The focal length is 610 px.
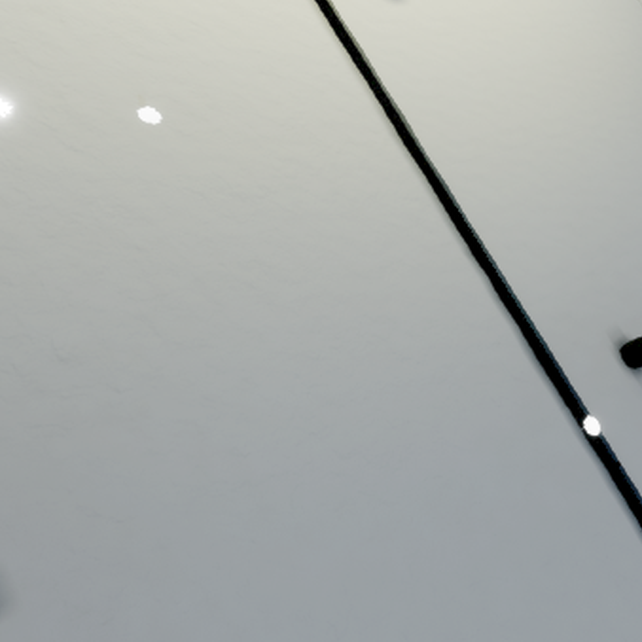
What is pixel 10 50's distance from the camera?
3705 millimetres

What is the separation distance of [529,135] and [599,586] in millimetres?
3607

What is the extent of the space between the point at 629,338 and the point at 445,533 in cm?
229

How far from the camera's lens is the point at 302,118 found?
14.3 ft

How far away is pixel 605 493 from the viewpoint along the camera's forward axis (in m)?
4.07

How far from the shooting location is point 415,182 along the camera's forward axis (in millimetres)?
4550

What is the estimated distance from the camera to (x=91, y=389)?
3143 millimetres

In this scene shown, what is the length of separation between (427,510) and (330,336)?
117 cm

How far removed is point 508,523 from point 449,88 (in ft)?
11.4

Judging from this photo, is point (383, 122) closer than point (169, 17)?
No

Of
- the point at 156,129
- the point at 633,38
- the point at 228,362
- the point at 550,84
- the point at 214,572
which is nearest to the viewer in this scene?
the point at 214,572

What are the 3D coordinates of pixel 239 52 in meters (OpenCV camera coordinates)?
(-0.57, -1.97, 4.40)

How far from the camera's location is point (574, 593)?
370 centimetres

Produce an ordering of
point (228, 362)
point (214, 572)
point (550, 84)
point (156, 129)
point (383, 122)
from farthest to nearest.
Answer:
point (550, 84) > point (383, 122) > point (156, 129) > point (228, 362) > point (214, 572)

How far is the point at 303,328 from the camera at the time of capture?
372 centimetres

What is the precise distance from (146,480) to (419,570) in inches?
60.3

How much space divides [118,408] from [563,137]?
14.6ft

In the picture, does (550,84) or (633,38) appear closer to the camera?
(550,84)

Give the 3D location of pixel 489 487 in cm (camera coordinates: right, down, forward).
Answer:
(107, 103, 376)

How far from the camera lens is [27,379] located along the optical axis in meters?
3.06

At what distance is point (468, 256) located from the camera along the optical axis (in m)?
4.48

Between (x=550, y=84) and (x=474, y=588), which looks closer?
(x=474, y=588)

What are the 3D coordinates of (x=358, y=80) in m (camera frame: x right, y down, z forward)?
(0.32, -1.95, 4.76)
